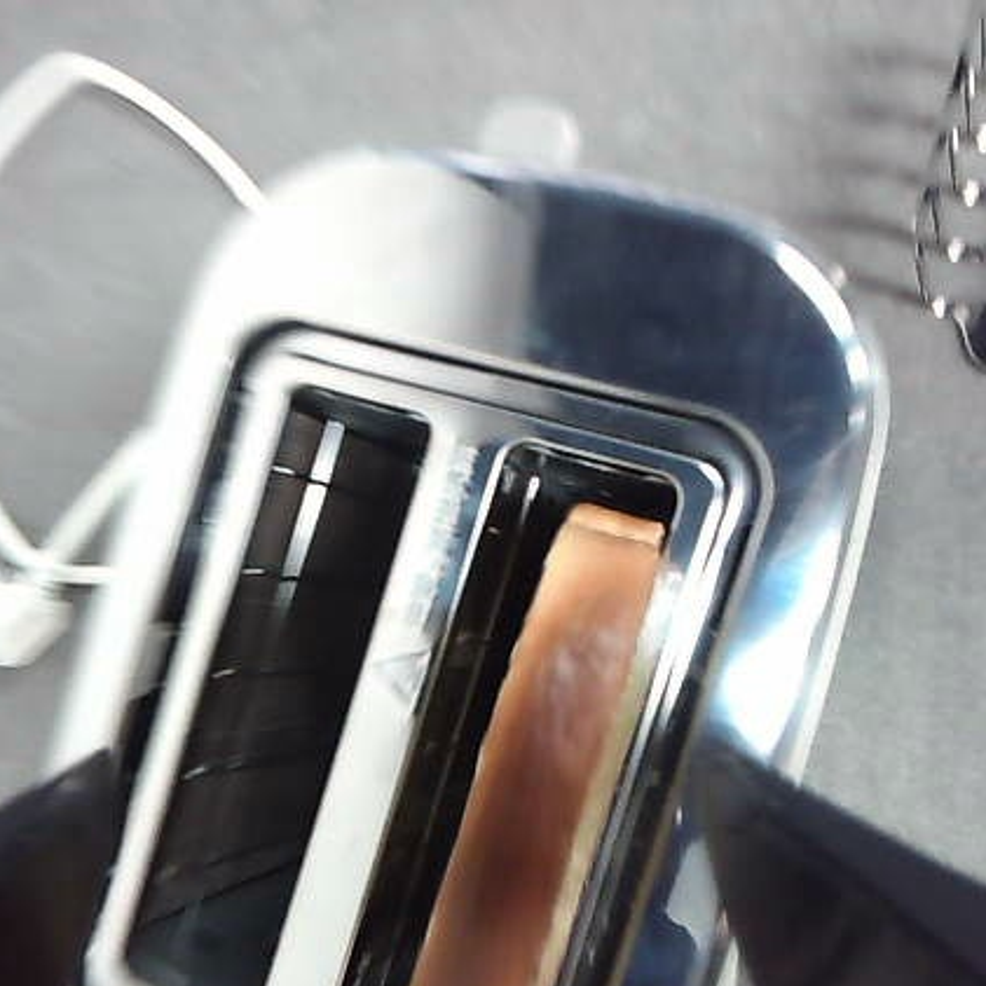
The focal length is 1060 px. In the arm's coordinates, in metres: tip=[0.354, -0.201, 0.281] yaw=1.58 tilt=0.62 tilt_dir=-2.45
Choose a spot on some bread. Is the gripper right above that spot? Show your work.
Bread: at (560, 731)
Going straight down, the gripper lands at: (578, 744)
Offset right in the picture ≈ -0.004 m
Offset up in the picture ≈ 0.002 m
Picture right, in the arm's axes = (cos(yaw), sin(yaw)) = (cos(1.58), sin(1.58)) = (-0.009, 1.000)
Picture up, in the arm's axes = (-sin(yaw), cos(yaw)) = (-1.000, -0.009)
Move = offset right × picture right + offset up × picture up = -0.004 × (-0.009, 1.000) + 0.002 × (-1.000, -0.009) = (-0.002, -0.004) m
Target = tip + move = (0.354, -0.201) + (-0.002, -0.004) = (0.352, -0.205) m
Length of the move = √((-0.002)² + (-0.004)²) = 0.004 m
Lined up (within 0.02 m)? 0.004 < 0.02, so yes
